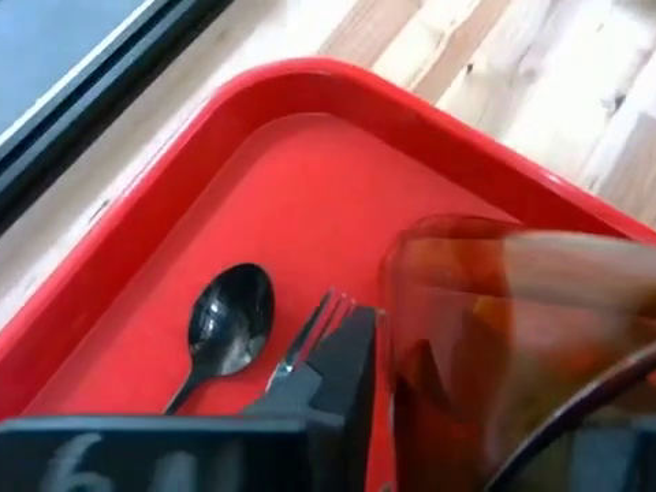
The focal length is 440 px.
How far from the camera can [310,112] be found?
249mm

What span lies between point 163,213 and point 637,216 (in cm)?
24.7

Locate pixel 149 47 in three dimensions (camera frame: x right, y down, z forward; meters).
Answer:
(-0.098, -0.110, 0.254)

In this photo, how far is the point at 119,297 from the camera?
228 millimetres

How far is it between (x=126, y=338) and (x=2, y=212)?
94 mm

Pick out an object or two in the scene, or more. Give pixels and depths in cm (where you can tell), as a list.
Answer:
- polished dark metal spoon (230, 321): 20.7 cm
- fork (313, 328): 21.6 cm
- translucent amber ribbed plastic cup (526, 340)
- glossy red plastic tray (268, 178): 24.1 cm

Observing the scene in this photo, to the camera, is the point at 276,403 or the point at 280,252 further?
the point at 280,252

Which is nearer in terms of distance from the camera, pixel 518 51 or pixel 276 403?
pixel 276 403

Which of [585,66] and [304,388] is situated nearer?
[304,388]

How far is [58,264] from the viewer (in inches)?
9.30

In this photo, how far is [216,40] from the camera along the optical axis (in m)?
0.27

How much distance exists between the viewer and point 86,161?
0.824ft

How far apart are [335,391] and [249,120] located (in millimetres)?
204

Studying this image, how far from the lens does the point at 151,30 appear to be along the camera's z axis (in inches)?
10.18

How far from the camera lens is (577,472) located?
1.68 inches

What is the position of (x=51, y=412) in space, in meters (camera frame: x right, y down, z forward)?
(-0.128, 0.077, 0.214)

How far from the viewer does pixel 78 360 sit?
0.22 meters

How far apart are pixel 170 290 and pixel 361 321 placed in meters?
0.16
